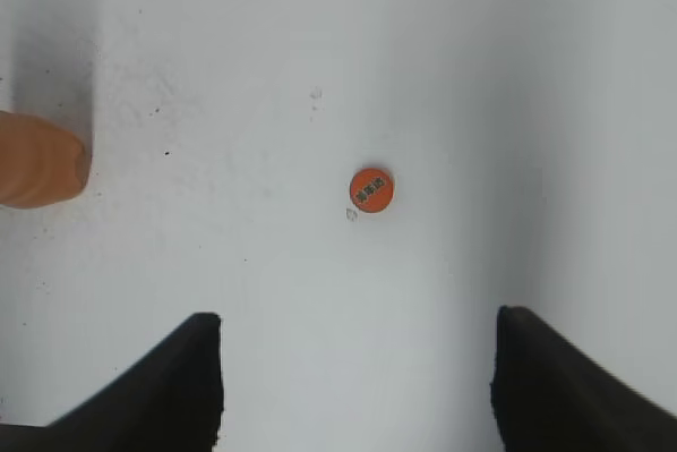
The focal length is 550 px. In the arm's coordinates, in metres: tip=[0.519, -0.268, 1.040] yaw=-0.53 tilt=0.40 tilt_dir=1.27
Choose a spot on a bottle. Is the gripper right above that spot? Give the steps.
Bottle: pixel (43, 159)
Going straight down, the gripper lands at: (389, 262)
Offset right in the picture ≈ -0.208 m
Offset up in the picture ≈ 0.067 m
Picture right, in the arm's axes = (cos(yaw), sin(yaw)) = (cos(-0.53), sin(-0.53)) = (0.863, -0.506)
Picture up, in the arm's axes = (-sin(yaw), cos(yaw)) = (0.506, 0.863)
Move = offset right × picture right + offset up × picture up = -0.208 × (0.863, -0.506) + 0.067 × (0.506, 0.863) = (-0.146, 0.163) m
Goal = tip + move = (0.519, -0.268) + (-0.146, 0.163) = (0.373, -0.105) m
Length of the move = √((-0.146)² + 0.163²) = 0.219 m
Lined up (within 0.02 m)? 0.219 ≥ 0.02, so no
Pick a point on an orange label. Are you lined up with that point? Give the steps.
Orange label: pixel (370, 187)
Going straight down, the gripper lands at: (389, 262)
Offset right in the picture ≈ -0.012 m
Offset up in the picture ≈ 0.051 m
Picture right, in the arm's axes = (cos(yaw), sin(yaw)) = (cos(-0.53), sin(-0.53)) = (0.863, -0.506)
Picture up, in the arm's axes = (-sin(yaw), cos(yaw)) = (0.506, 0.863)
Move = offset right × picture right + offset up × picture up = -0.012 × (0.863, -0.506) + 0.051 × (0.506, 0.863) = (0.015, 0.050) m
Goal = tip + move = (0.519, -0.268) + (0.015, 0.050) = (0.534, -0.218) m
Length of the move = √(0.015² + 0.050²) = 0.052 m
Lined up (within 0.02 m)? 0.052 ≥ 0.02, so no
